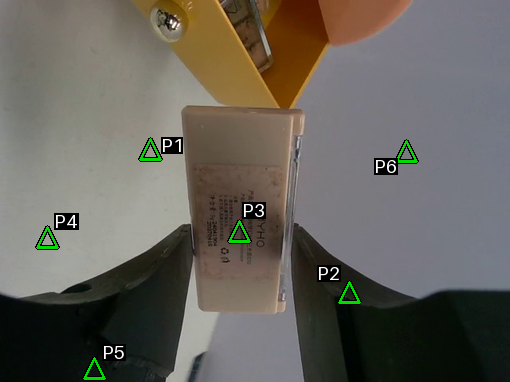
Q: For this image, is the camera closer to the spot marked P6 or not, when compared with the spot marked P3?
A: No
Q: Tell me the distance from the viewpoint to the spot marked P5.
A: About 6.0 centimeters
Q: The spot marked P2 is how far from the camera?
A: About 6.9 centimeters
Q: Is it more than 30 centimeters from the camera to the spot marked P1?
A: Yes
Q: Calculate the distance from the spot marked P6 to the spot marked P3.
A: About 40.4 centimeters
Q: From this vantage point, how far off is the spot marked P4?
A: About 31.0 centimeters
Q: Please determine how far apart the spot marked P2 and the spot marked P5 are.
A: About 5.4 centimeters
